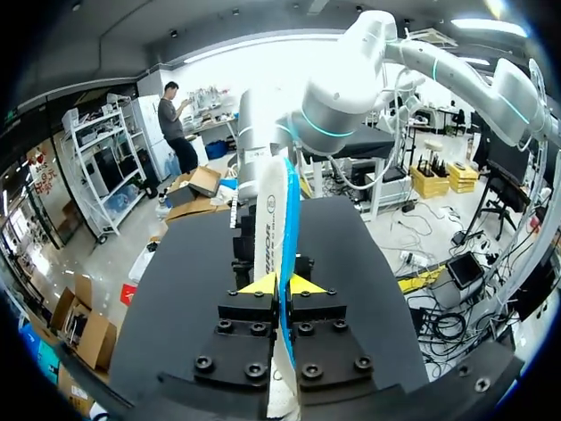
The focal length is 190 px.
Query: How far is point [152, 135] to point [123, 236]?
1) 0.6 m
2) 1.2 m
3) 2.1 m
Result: 3
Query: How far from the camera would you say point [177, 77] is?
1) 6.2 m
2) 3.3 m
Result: 2
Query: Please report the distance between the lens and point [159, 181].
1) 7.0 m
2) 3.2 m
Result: 2
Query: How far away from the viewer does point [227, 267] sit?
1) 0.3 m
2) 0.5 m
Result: 2
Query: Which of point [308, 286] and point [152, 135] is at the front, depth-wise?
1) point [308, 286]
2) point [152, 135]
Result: 1
